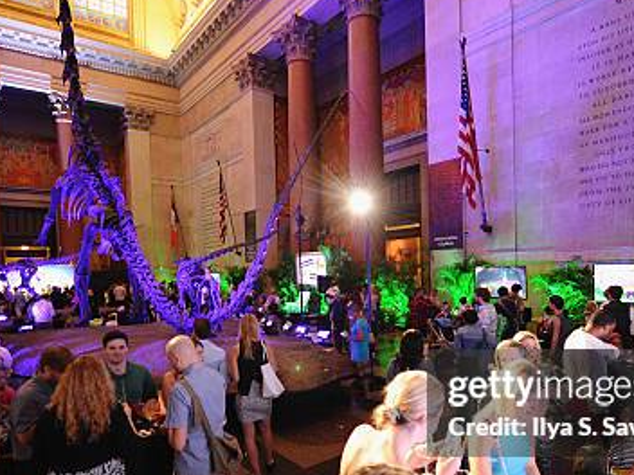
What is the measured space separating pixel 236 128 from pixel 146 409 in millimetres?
17232

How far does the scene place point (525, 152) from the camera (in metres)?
9.67

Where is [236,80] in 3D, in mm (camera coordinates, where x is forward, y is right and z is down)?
(19453, -3257, -6357)

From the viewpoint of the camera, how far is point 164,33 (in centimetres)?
2559

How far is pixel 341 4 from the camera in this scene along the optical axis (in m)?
14.4

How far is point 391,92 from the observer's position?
17.2m

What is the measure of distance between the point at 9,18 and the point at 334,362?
22048mm

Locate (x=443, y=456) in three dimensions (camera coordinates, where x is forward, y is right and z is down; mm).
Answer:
(2006, 597, 1030)

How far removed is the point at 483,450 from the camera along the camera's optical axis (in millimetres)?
2007

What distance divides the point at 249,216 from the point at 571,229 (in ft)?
40.3

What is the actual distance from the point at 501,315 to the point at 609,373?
10.2ft

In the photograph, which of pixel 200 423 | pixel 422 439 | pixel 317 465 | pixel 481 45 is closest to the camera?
pixel 422 439

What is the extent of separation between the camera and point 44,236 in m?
8.56

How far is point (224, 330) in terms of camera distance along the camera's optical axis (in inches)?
388

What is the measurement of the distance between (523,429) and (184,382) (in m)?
1.91

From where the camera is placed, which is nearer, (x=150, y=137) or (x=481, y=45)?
(x=481, y=45)

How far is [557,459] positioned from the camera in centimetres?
437

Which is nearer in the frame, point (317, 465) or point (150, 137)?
point (317, 465)

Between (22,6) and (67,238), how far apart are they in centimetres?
1080

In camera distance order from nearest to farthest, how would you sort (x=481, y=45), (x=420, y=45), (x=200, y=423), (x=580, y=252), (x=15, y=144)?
(x=200, y=423) < (x=580, y=252) < (x=481, y=45) < (x=420, y=45) < (x=15, y=144)

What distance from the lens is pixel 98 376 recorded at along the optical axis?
2.28 meters

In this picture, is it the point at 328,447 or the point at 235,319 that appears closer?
the point at 328,447

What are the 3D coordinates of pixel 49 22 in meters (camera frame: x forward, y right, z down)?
(22.42, -12.36, -9.81)
